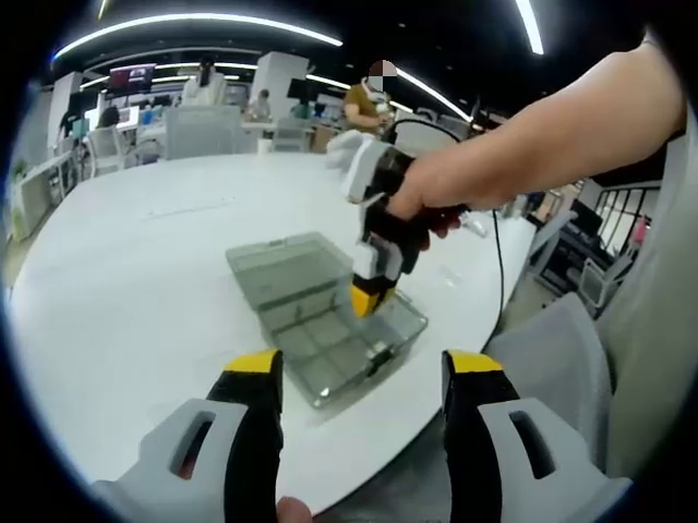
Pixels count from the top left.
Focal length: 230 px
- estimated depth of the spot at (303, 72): 368 centimetres
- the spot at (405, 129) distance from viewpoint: 112 centimetres
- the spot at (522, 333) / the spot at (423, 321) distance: 16 centimetres
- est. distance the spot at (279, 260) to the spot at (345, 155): 19 centimetres
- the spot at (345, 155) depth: 21 centimetres
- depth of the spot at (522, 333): 26 centimetres
